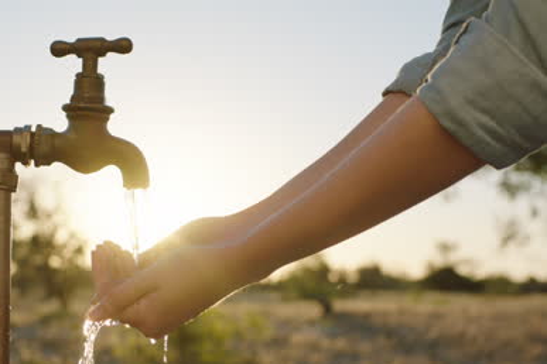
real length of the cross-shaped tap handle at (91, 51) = 6.6 cm
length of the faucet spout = 9.8 cm
